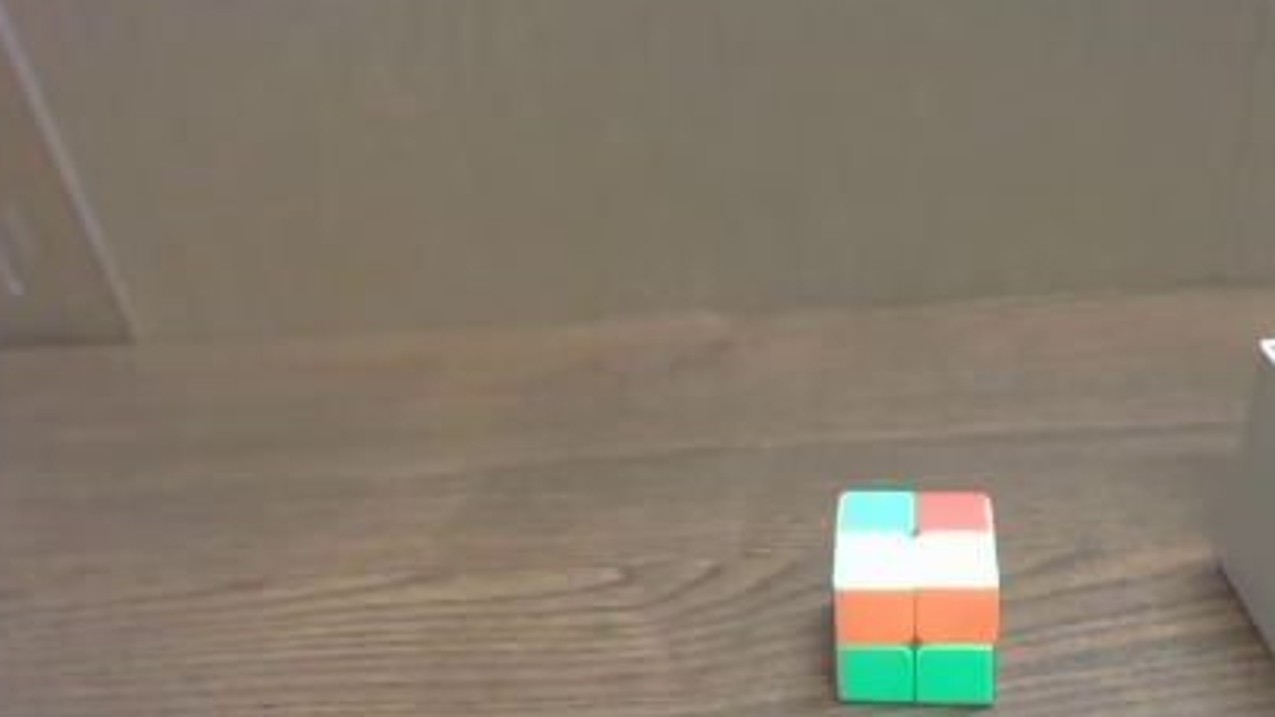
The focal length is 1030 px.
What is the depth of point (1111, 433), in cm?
46.5
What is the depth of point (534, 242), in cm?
58.8
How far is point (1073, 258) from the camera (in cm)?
58.9
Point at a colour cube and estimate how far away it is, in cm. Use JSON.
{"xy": [915, 540], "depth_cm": 32.0}
